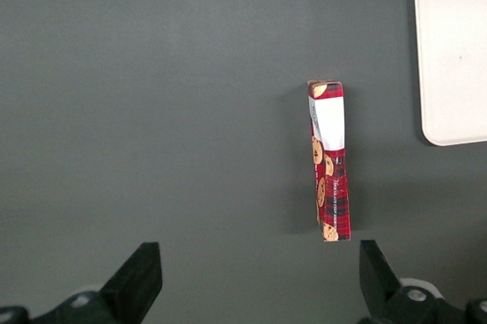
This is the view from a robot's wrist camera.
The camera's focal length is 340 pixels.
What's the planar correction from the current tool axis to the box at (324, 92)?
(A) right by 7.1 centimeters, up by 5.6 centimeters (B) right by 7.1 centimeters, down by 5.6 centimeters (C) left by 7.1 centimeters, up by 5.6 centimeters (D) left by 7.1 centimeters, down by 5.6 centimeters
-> A
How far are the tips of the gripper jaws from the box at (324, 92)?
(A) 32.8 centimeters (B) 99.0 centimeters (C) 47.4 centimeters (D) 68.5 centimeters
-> A
